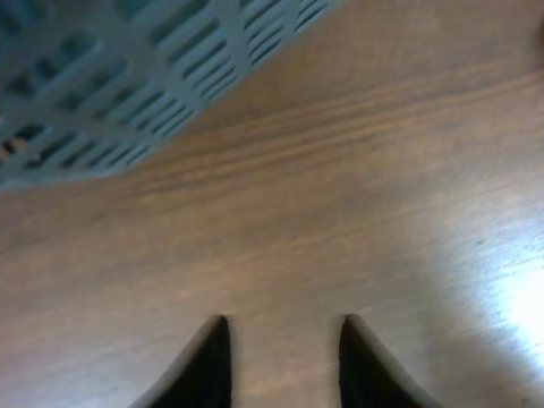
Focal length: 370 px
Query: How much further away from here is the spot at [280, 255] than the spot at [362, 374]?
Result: 22.1 cm, approximately.
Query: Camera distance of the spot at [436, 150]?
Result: It's 28.3 cm away.
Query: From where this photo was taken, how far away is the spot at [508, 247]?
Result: I'd estimate 28.0 cm.
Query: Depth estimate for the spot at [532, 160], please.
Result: 27.7 cm from the camera.
